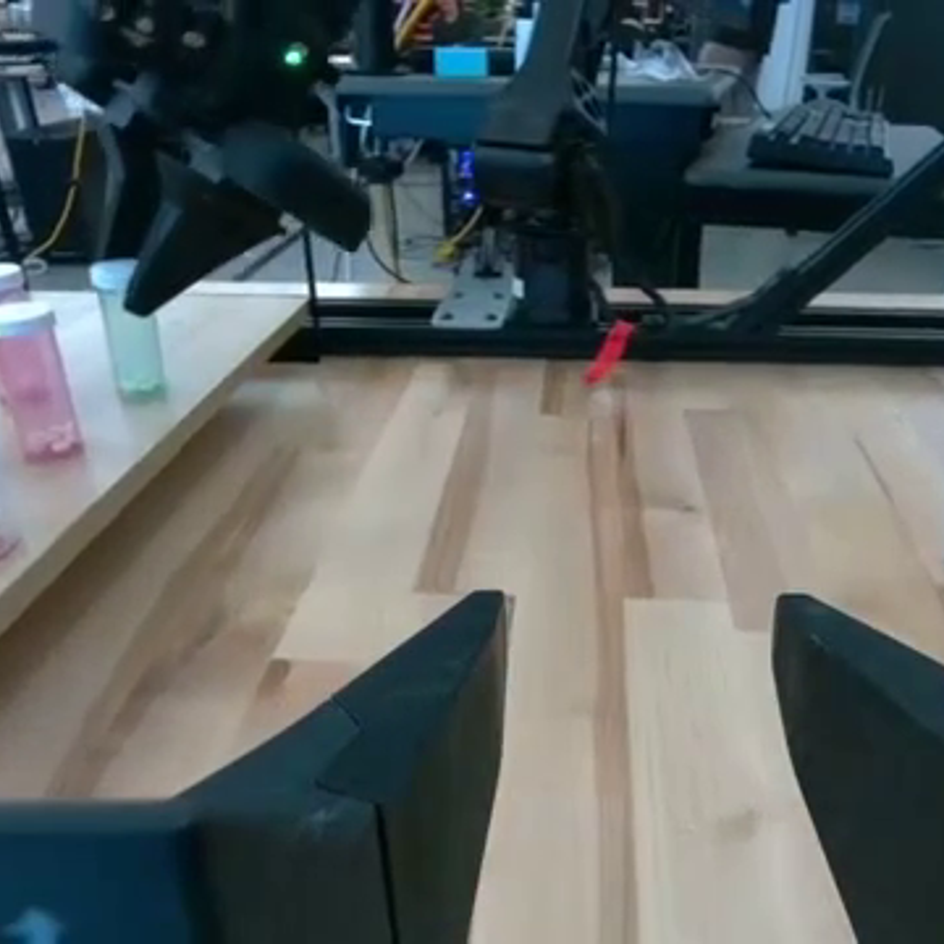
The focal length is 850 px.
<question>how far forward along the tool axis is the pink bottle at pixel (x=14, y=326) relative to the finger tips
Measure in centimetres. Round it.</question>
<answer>24</answer>
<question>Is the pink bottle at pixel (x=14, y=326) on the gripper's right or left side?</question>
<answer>left</answer>
